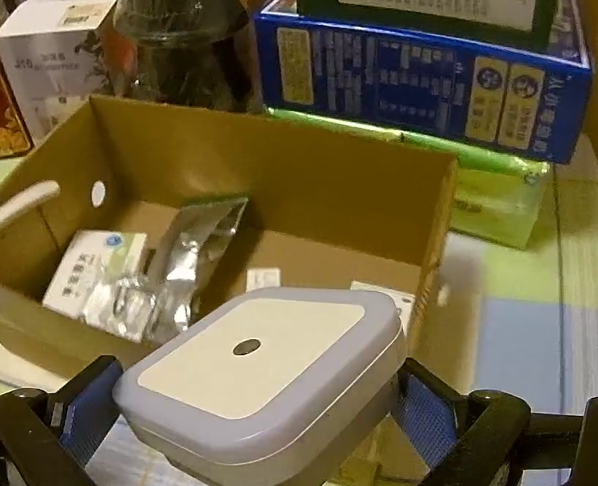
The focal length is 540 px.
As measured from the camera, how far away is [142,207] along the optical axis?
53.7 centimetres

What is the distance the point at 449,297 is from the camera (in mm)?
451

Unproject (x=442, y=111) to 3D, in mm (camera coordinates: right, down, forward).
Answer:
(117, -105, 422)

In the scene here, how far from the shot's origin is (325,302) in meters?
0.131

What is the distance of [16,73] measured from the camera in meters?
0.503

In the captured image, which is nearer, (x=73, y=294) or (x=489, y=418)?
(x=489, y=418)

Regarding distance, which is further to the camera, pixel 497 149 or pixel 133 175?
pixel 133 175

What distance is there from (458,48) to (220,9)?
0.630ft

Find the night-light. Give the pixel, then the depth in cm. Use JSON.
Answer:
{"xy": [265, 379], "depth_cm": 10.9}

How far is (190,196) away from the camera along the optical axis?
20.14 inches

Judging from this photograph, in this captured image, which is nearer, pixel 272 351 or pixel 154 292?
pixel 272 351

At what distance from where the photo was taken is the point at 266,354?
117 millimetres

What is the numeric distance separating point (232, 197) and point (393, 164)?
156mm

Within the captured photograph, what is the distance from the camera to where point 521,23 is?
35.0cm

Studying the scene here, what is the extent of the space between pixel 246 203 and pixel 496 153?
0.223 meters

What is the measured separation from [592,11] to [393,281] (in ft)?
1.254

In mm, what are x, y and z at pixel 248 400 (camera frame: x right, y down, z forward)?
(-10, 31, 104)

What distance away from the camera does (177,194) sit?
516mm
